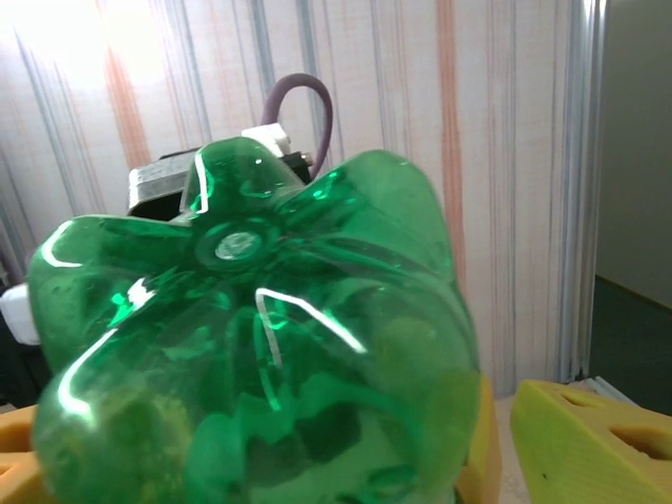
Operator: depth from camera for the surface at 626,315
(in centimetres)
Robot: Somewhere near 240.6 cm.
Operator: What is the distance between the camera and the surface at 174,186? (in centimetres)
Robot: Estimated at 12.2 cm.
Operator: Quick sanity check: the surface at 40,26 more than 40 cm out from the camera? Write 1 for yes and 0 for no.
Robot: 1
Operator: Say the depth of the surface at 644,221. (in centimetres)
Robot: I'd estimate 239.9 cm.
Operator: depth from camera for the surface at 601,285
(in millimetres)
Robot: About 2808 mm from the camera.
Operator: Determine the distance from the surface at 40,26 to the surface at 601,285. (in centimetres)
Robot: Somewhere around 321.1 cm.
